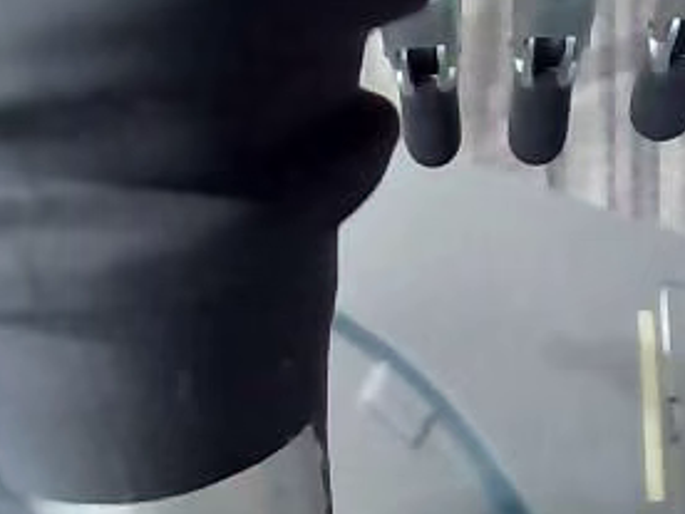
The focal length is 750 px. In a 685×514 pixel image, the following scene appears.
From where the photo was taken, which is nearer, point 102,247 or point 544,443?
point 102,247

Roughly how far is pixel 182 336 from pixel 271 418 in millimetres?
11

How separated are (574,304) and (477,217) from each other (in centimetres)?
7.1

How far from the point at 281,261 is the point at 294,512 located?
0.03 meters

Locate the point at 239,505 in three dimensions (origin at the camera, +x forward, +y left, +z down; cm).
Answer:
(6.3, 0.9, 2.1)

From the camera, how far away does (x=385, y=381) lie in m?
0.26

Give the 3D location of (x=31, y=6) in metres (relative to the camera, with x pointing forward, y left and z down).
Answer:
(0.047, 0.017, -0.014)

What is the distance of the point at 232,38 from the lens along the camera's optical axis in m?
0.05

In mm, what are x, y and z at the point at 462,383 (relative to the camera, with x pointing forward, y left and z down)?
(286, -47, 49)

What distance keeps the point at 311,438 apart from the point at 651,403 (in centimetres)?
33.9

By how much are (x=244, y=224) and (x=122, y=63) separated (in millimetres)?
13

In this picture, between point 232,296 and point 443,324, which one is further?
point 443,324

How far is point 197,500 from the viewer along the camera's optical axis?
0.06 meters

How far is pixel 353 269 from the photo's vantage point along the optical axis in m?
0.27

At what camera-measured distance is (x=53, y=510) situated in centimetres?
6.4

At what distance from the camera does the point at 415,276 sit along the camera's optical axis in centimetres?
28.2

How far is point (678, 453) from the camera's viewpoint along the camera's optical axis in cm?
36.7

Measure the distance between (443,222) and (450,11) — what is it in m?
0.17

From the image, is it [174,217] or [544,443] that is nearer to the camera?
[174,217]

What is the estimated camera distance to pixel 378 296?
270 mm

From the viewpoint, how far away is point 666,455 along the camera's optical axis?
0.36 meters
